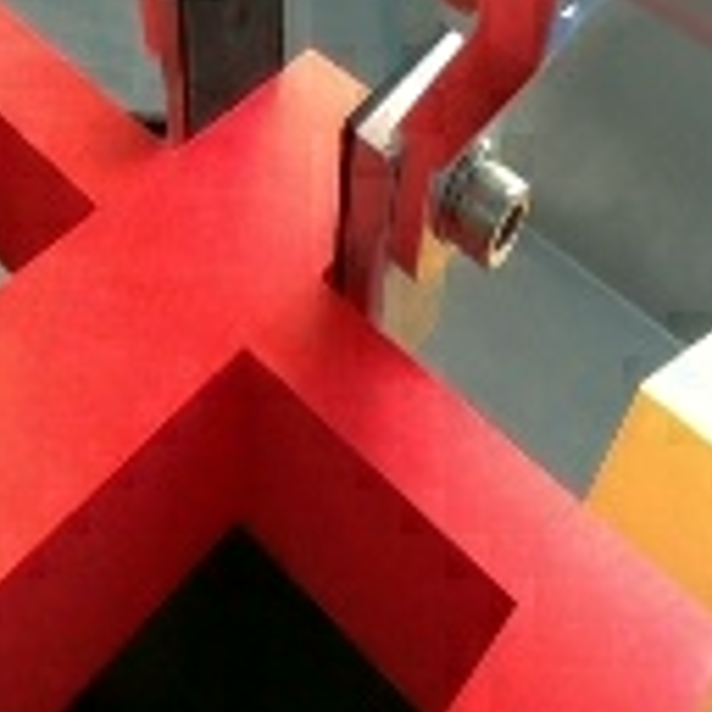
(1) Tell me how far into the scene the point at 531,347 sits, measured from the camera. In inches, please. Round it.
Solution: Estimated at 16 in.
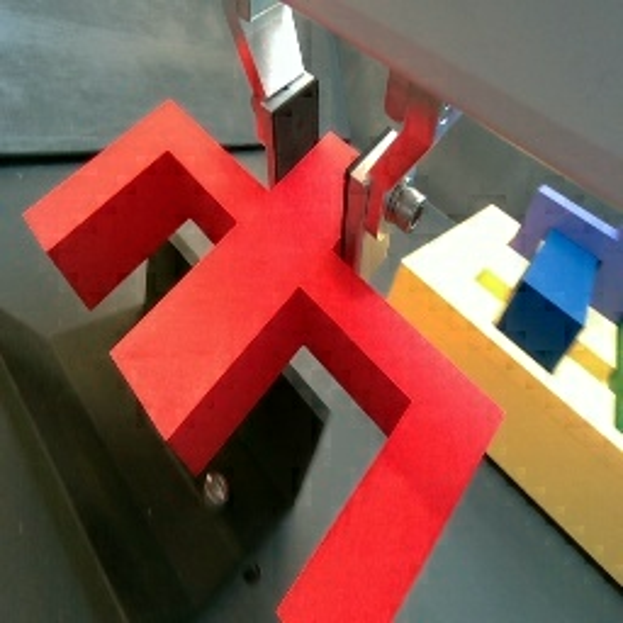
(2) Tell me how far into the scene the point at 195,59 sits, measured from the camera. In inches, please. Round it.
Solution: Estimated at 15 in.
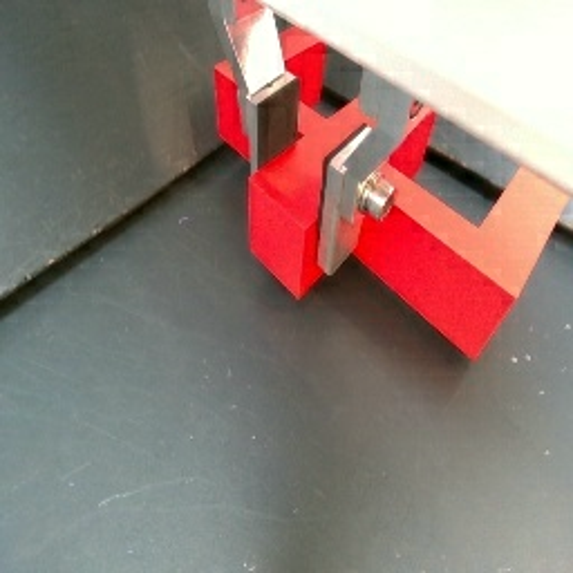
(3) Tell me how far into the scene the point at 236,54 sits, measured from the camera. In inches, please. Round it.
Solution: Estimated at 5 in.
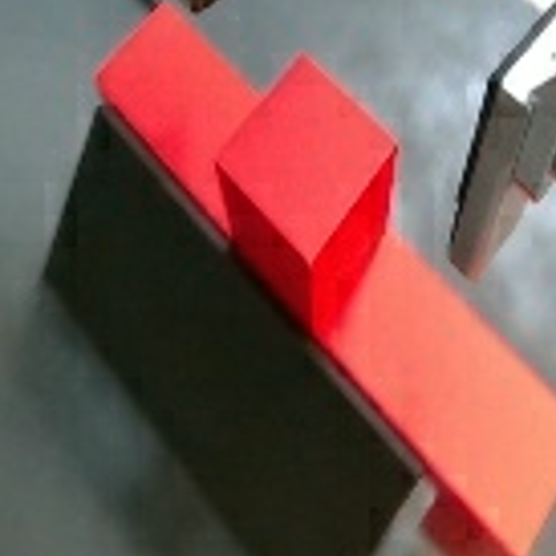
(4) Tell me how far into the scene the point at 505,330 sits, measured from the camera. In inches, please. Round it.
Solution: Estimated at 15 in.
